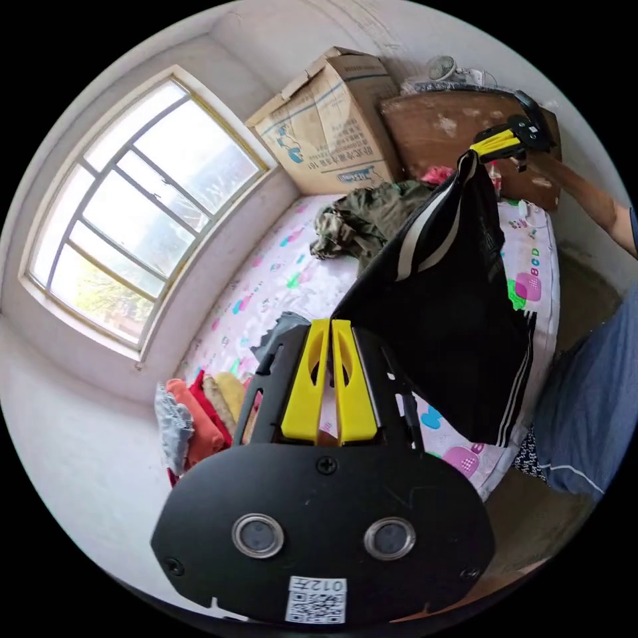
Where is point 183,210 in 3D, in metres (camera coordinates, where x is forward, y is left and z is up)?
(1.392, 1.462, 1.189)

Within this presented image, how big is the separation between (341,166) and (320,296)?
1.104m

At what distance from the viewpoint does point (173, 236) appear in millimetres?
1452

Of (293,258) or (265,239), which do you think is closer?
(293,258)

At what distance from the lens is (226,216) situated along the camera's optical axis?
5.219ft

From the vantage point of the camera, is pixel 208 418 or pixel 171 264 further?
pixel 171 264

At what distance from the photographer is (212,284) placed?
1.815 metres

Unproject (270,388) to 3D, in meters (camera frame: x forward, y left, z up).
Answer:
(0.075, 0.023, -0.027)

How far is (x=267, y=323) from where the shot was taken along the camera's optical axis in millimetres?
1265

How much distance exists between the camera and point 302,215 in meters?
1.713

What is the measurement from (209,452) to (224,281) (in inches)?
72.10

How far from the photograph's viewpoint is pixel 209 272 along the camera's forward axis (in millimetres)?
1738

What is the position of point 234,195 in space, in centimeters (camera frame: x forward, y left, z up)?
(166.5, 100.3, 144.9)

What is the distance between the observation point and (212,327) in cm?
172.8

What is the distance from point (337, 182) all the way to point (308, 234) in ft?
1.849

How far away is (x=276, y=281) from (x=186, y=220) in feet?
4.339

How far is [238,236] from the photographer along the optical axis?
178.3cm

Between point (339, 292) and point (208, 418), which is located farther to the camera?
point (339, 292)

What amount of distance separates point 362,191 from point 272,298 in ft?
3.447

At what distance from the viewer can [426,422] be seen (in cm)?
55.9

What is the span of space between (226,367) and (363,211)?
1.502m

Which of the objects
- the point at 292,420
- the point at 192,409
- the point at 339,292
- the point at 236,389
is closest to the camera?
the point at 292,420

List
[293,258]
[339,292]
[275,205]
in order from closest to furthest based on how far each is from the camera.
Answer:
1. [339,292]
2. [293,258]
3. [275,205]
